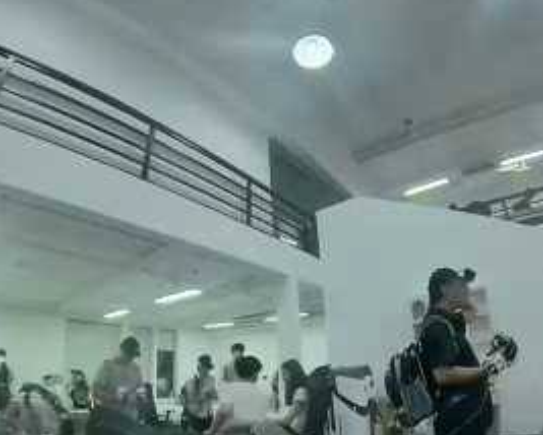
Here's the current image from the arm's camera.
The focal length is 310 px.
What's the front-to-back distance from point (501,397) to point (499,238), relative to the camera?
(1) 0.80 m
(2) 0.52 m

1

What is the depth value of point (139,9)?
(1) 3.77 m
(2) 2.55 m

1

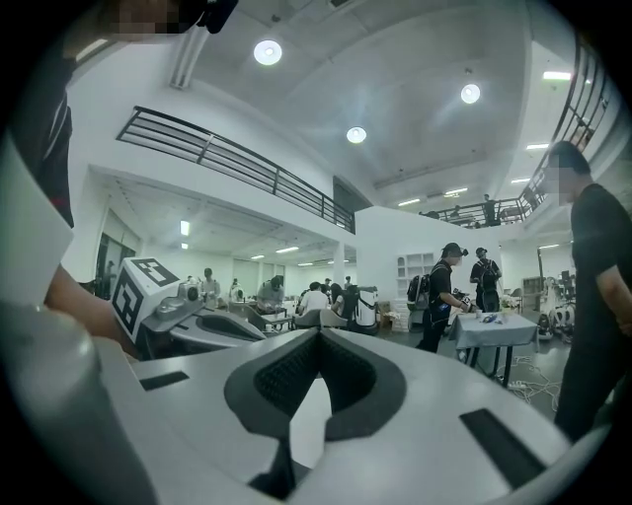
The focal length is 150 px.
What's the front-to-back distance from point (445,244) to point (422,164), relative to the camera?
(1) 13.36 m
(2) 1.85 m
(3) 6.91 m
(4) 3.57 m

2

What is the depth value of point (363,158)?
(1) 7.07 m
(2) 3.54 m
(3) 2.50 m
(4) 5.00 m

4

